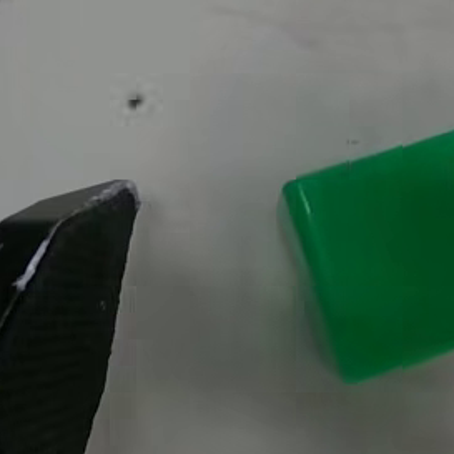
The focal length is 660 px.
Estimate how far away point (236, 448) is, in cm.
9.7
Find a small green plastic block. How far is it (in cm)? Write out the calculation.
Position in the image: (413, 270)
Edges: (367, 159), (438, 353)
Span in the image = √((438 − 367)² + (353 − 159)²) = 207 px
Physical span ≈ 2.8 cm
Depth = focal length × physical span / span in the image = 660 × 2.8 / 207 = 8.9 cm
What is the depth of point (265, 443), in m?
0.098
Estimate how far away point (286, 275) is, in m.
0.108
